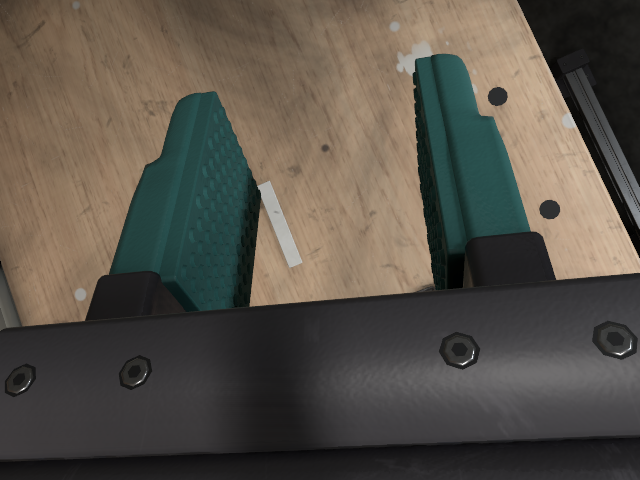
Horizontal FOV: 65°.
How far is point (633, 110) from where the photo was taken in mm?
1288

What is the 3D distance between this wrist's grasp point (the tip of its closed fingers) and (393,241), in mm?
381

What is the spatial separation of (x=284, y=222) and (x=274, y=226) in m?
0.011

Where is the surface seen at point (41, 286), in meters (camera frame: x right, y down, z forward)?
(-0.311, 0.052, 0.563)

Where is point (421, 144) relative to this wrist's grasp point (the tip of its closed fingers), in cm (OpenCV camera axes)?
(1.9, 0.7, -2.3)

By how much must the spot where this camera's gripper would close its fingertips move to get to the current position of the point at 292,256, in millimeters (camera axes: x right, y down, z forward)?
(-30, 43, 386)

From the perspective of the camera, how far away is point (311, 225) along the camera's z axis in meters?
0.516

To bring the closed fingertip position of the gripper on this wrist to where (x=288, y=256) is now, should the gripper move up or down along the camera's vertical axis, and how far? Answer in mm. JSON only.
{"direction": "down", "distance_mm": 43}

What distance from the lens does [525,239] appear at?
0.076 meters

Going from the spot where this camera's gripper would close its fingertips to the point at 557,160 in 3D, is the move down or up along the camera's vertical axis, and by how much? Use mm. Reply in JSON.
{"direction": "up", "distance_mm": 49}

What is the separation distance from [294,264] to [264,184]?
3.49 inches

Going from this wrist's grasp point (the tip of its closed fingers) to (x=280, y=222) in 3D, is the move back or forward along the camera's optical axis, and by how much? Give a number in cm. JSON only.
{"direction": "forward", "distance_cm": 39.0}

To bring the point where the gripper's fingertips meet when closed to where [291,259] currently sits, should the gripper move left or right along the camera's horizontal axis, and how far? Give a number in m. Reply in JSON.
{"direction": "left", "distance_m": 0.031}

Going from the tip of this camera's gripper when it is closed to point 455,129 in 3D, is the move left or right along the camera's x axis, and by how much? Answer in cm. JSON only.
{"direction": "right", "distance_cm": 2.3}

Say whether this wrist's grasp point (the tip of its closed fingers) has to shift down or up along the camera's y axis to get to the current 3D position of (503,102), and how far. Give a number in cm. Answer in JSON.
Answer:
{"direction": "up", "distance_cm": 10.7}

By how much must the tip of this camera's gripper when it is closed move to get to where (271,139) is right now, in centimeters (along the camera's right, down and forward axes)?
(-5.2, -7.8, 39.8)

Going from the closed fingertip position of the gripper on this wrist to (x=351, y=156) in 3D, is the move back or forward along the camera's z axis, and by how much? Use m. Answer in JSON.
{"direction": "forward", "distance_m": 0.384}

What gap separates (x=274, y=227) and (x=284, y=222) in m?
0.012

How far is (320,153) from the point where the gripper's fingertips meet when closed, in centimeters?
39.4

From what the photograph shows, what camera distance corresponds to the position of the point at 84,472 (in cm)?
6.2
